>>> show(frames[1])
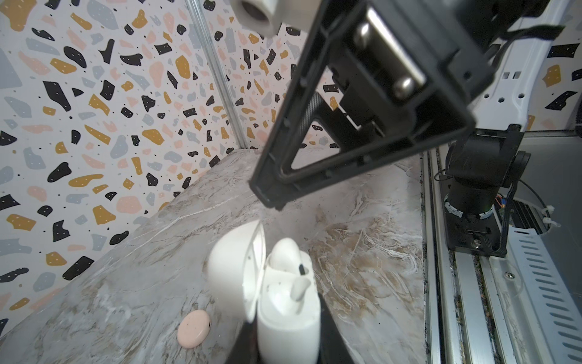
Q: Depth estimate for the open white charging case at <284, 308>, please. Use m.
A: Approximately 0.062 m.
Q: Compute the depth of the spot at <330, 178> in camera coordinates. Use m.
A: It's roughly 0.089 m from the lens.
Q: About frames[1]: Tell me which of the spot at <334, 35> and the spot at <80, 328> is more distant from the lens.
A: The spot at <80, 328> is the more distant one.
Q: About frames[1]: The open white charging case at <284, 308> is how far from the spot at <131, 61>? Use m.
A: Close to 0.769 m.
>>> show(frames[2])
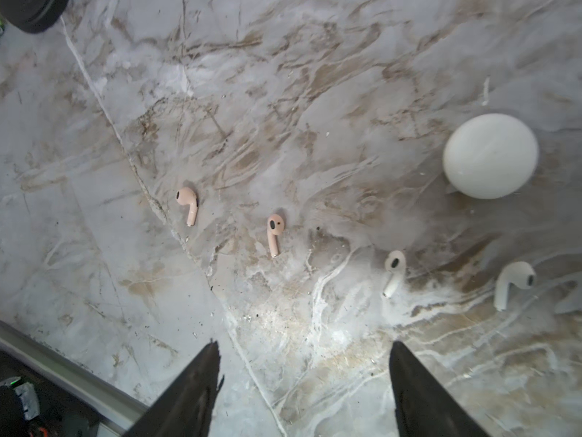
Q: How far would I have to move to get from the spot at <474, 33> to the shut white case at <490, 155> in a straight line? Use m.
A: Roughly 0.087 m.
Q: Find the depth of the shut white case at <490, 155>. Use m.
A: The shut white case at <490, 155> sits about 0.142 m away.
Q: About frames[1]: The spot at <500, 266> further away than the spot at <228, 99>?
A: nope
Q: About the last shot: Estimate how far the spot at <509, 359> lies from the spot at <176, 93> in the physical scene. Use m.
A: About 0.334 m.
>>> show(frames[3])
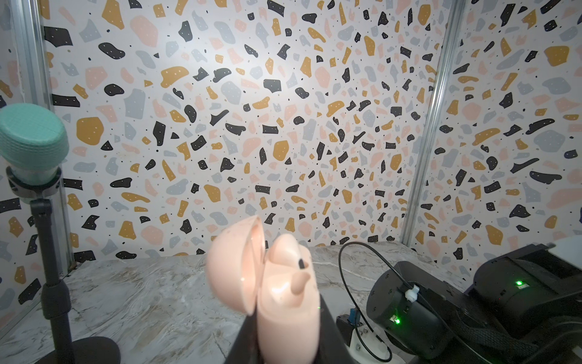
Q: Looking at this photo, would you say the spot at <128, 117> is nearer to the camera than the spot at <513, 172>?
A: yep
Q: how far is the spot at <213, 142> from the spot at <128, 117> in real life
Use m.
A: It's about 0.212 m.
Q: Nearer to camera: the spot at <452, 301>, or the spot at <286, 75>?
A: The spot at <452, 301>.
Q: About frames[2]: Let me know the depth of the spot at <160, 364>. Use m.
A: It's roughly 0.240 m from the lens.
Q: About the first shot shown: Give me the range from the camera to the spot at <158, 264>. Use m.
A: 0.461 m from the camera.
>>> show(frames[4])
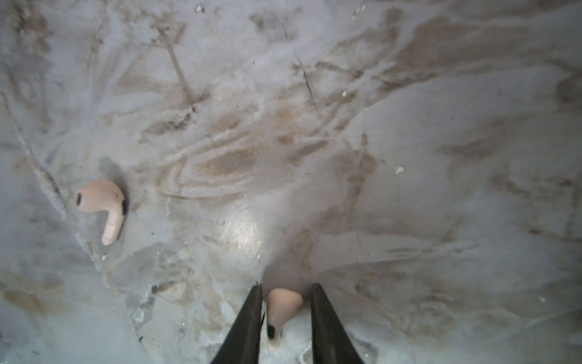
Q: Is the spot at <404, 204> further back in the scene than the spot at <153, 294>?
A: nope
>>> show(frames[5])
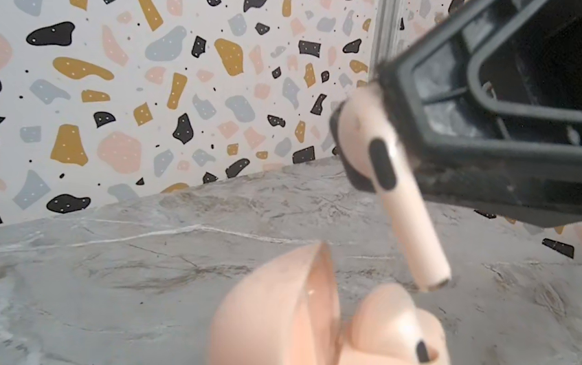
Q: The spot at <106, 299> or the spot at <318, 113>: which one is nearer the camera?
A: The spot at <106, 299> is closest.
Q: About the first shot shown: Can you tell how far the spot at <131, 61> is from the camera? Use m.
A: It's 0.572 m away.
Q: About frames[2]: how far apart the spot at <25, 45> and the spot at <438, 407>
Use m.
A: Estimated: 0.505 m.
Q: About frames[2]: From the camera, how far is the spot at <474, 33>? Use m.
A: It's roughly 0.162 m from the lens.
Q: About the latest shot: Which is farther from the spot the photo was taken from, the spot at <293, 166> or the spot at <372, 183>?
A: The spot at <293, 166> is deeper.
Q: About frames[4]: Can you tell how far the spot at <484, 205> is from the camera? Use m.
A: Its depth is about 0.081 m.
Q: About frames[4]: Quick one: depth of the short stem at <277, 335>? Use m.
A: Somewhere near 0.097 m.
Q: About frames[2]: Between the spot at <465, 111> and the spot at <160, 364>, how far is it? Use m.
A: It comes to 0.325 m.
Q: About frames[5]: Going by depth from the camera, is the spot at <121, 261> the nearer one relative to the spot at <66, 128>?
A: yep
